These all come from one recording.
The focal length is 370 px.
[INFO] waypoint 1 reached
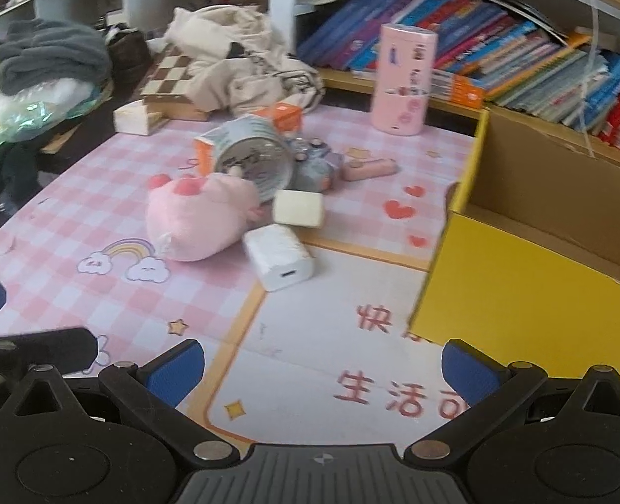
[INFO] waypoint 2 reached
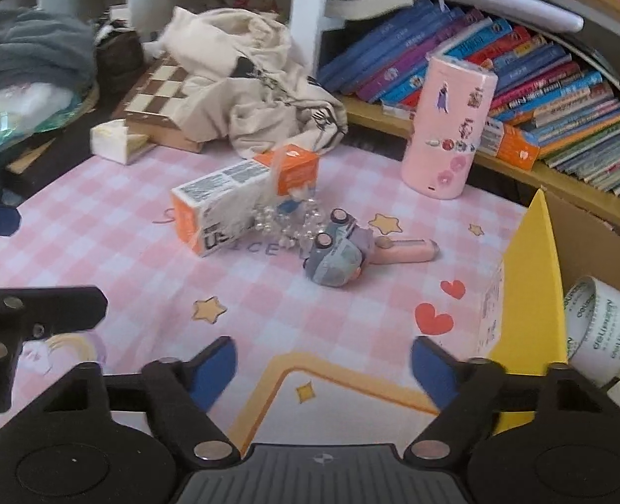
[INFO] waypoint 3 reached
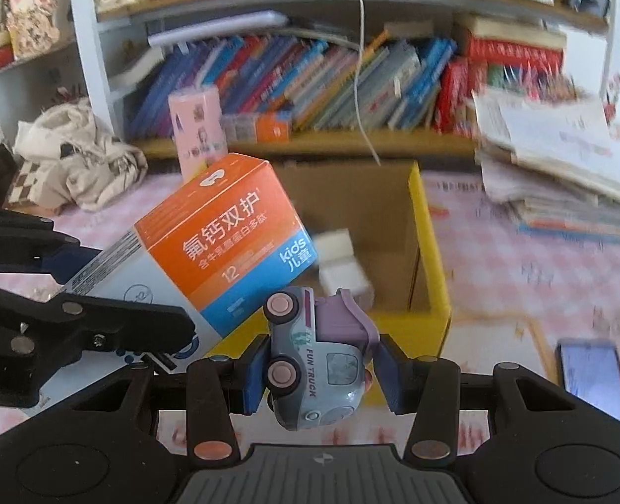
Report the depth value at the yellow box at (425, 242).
287 millimeters
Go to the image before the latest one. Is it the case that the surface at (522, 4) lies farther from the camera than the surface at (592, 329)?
yes
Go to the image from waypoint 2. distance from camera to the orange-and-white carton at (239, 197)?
314 millimeters
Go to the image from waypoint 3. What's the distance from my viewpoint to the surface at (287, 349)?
131 millimeters
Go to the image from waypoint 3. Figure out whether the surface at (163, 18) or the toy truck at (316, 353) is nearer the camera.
the toy truck at (316, 353)
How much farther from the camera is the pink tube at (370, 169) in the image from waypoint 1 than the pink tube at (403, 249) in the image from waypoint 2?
104 millimeters
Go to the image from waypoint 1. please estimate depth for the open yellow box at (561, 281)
188 millimeters
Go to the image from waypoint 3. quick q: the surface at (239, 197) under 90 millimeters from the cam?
no
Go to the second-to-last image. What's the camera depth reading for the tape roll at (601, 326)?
198 millimeters
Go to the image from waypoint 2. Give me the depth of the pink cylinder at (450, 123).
376 millimeters
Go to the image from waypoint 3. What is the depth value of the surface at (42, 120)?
561 millimeters
